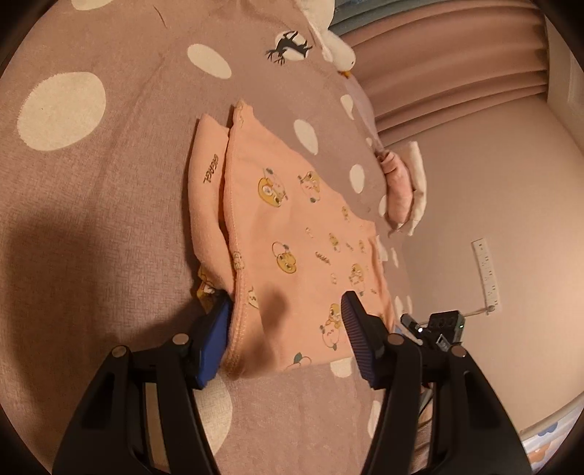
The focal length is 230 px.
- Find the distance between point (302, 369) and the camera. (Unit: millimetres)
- 170 mm
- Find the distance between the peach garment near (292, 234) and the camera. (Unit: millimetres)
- 203 mm
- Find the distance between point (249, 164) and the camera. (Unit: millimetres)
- 178 mm
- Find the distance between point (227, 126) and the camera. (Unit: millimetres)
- 190 mm
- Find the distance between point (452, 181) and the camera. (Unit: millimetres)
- 1070 mm
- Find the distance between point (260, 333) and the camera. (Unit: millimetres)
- 122 mm
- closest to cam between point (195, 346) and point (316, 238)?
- point (195, 346)
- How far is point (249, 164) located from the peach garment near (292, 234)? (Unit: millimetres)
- 73 mm
